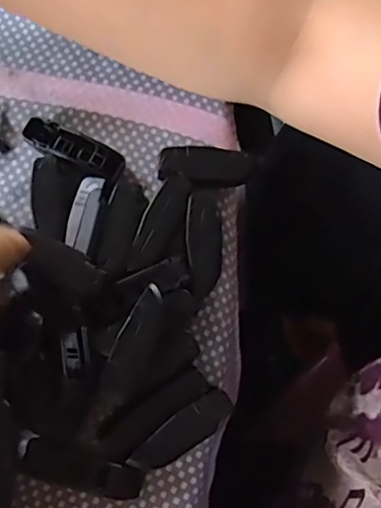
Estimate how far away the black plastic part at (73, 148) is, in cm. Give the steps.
Edge pixels: (24, 126), (123, 170)
Physical size ≈ 5.8 cm
Size in the image = sqrt((123 - 24)^2 + (170 - 126)^2) = 108 px
Focal length ≈ 580 px
Distance = focal length * physical size / size in the image = 580 * 5.8 / 108 = 31.1 cm
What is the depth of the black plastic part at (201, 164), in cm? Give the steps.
Edge pixels: (159, 159), (254, 171)
Physical size ≈ 5.1 cm
Size in the image = sqrt((254 - 159)^2 + (171 - 159)^2) = 96 px
Distance = focal length * physical size / size in the image = 580 * 5.1 / 96 = 30.8 cm
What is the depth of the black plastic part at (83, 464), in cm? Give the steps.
Edge pixels: (22, 453), (142, 487)
Physical size ≈ 5.7 cm
Size in the image = sqrt((142 - 22)^2 + (487 - 453)^2) = 125 px
Distance = focal length * physical size / size in the image = 580 * 5.7 / 125 = 26.4 cm
